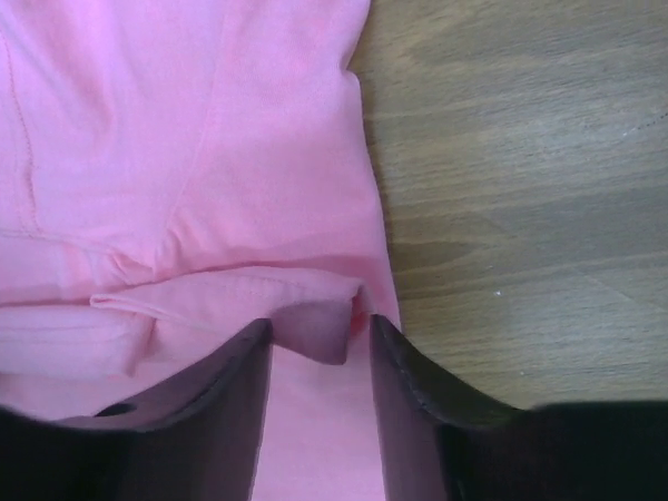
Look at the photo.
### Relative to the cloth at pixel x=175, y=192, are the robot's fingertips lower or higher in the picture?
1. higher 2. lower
2

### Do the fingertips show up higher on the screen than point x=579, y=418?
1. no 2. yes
2

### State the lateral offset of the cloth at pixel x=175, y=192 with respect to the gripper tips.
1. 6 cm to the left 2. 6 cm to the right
1

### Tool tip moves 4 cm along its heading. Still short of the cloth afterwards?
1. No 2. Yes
2

